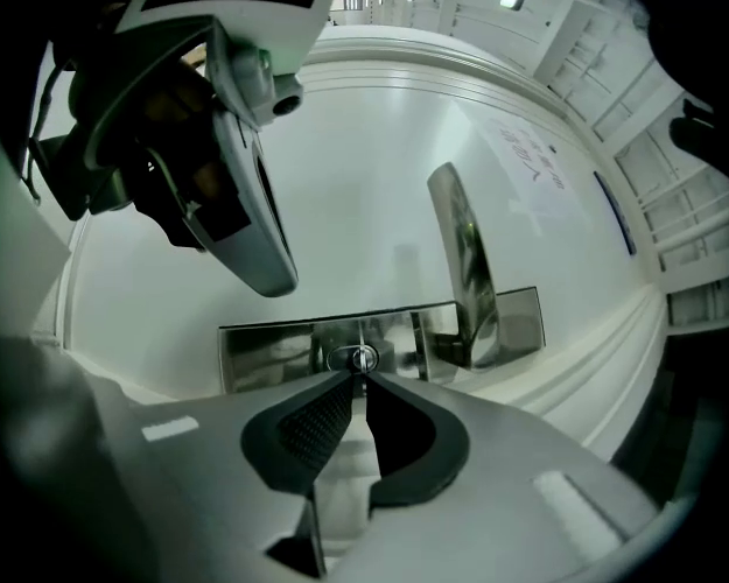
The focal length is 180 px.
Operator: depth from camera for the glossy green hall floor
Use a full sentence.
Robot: The camera can't see the glossy green hall floor from here.
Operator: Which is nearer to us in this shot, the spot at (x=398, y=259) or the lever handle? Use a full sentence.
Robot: In the comparison between the spot at (x=398, y=259) and the lever handle, the closer to the camera is the lever handle.
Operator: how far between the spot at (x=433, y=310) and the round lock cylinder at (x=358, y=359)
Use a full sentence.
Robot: The straight-line distance between the spot at (x=433, y=310) and the round lock cylinder at (x=358, y=359) is 2.9 inches.
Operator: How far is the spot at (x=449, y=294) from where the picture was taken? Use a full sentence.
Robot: Along the camera's viewing axis, the spot at (x=449, y=294) is 6.1 inches out.
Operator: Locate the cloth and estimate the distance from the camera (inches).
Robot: This photo doesn't show any cloth.
